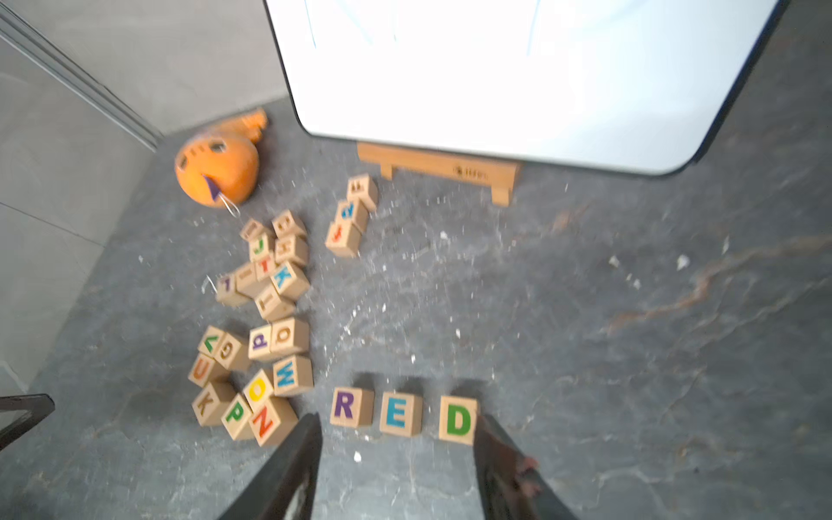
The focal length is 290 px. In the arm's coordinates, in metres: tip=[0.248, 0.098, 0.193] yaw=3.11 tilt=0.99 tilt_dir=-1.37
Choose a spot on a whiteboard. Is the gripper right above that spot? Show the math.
Whiteboard: at (599, 83)
Going straight down, the gripper lands at: (474, 426)
Error right in the image ≈ 0.128 m
Error up in the image ≈ 0.214 m
Image right, in the arm's axes = (cos(yaw), sin(yaw)) = (cos(3.11), sin(3.11)) = (-1.000, 0.032)
Image up, in the arm's axes = (-sin(yaw), cos(yaw)) = (-0.032, -1.000)
Move = error right × image right + error up × image up = 0.128 × (-1.000, 0.032) + 0.214 × (-0.032, -1.000) = (-0.135, -0.210) m
Goal = tip + move = (0.248, 0.098) + (-0.135, -0.210) = (0.113, -0.112) m
Distance to move = √((-0.135)² + (-0.210)²) = 0.250 m
Lined up (within 0.02 m)? 0.250 ≥ 0.02, so no
